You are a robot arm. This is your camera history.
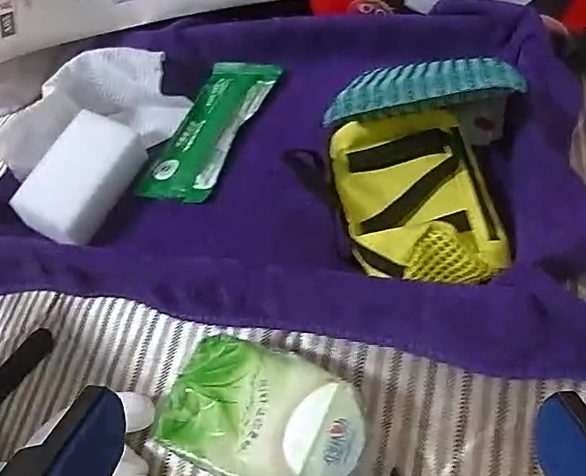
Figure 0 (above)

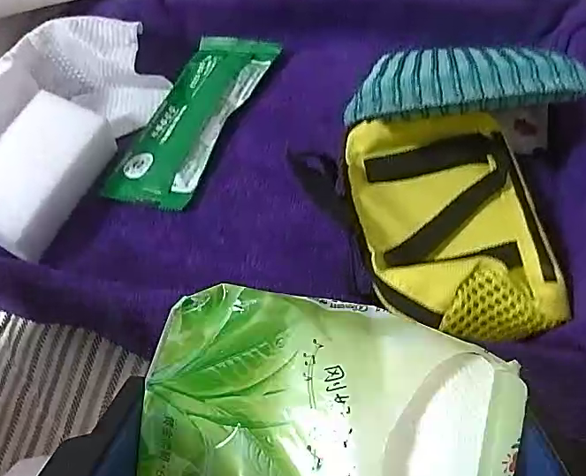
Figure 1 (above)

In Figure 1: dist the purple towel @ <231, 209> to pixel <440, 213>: 4 inches
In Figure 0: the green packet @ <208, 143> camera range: 13 inches
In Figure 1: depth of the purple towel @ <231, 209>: 10 inches
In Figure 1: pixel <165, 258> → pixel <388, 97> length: 5 inches
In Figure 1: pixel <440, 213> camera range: 8 inches
